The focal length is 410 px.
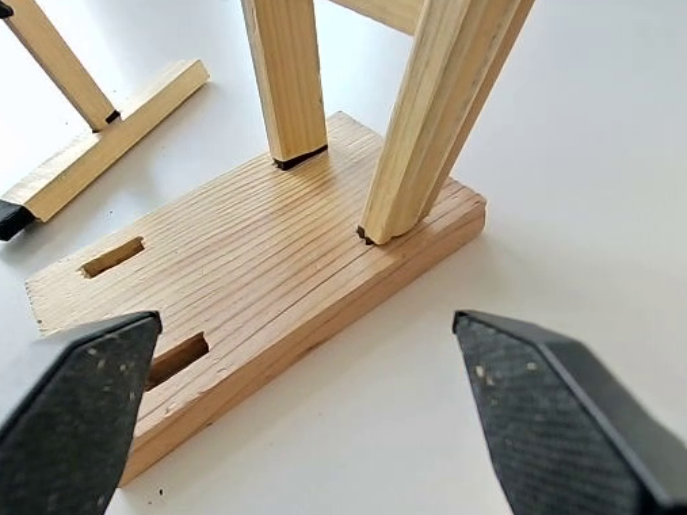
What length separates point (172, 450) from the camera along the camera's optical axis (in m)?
0.176

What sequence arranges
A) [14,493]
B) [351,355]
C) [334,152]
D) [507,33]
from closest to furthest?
[14,493], [507,33], [351,355], [334,152]

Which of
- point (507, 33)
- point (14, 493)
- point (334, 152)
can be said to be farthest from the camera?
point (334, 152)

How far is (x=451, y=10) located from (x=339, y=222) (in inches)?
4.43

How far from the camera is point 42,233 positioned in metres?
0.281

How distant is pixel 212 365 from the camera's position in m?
0.178

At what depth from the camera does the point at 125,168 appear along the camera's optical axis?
32.0cm

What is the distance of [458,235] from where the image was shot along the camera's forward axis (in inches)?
8.89

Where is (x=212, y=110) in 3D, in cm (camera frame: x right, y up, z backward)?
(-11.2, 12.4, -35.9)

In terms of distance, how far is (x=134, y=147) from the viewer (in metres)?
0.338

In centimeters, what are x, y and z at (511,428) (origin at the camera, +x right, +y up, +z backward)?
(3.2, -3.3, -7.7)

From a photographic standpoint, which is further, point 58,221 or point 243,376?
point 58,221

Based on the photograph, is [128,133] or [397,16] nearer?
[397,16]

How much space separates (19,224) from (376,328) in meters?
0.253

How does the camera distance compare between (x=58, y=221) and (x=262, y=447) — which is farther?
(x=58, y=221)

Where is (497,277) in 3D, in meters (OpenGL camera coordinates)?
(0.080, -0.011, -0.218)

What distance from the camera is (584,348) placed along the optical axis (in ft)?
0.235

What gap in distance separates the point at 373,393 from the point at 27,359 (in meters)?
0.144

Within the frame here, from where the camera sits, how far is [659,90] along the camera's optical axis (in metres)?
0.294

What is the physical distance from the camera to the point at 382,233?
205 mm

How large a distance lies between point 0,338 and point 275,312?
0.567 ft

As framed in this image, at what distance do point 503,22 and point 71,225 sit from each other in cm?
28.5
